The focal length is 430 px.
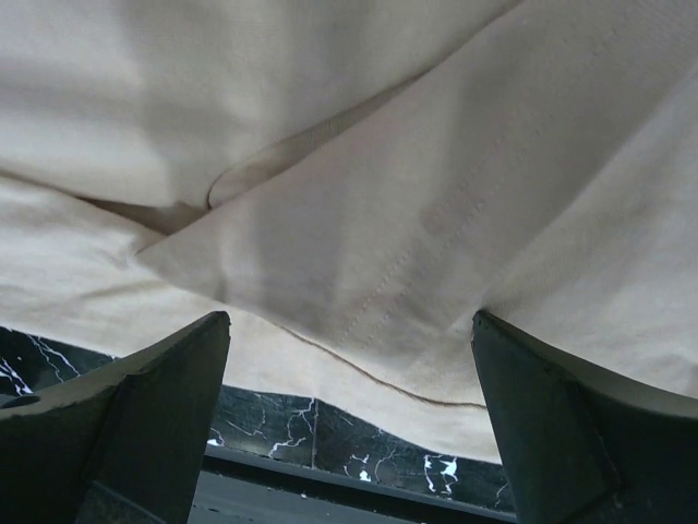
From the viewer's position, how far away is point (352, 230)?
0.137 metres

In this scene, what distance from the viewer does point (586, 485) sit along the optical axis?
0.077 m

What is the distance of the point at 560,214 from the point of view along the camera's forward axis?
127 mm

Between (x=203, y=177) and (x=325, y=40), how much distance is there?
2.39 inches

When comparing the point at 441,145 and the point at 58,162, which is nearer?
the point at 441,145

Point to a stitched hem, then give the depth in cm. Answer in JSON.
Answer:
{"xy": [397, 271], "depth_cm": 14.1}

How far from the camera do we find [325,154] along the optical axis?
0.128m

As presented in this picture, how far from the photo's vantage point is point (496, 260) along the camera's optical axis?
135mm

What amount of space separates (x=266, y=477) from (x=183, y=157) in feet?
0.784

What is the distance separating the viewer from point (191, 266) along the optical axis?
0.154 metres

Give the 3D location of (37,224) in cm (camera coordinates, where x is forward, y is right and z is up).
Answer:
(16.8, -12.6, 1.7)

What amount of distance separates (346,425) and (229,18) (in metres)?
0.196

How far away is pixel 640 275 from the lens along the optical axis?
13.8 centimetres

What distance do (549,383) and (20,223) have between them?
0.197 metres

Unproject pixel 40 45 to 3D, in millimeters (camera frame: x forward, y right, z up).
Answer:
(123, -91, 64)

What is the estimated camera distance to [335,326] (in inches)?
6.05

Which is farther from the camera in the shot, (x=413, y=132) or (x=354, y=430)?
(x=354, y=430)

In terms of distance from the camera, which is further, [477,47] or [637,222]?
[637,222]
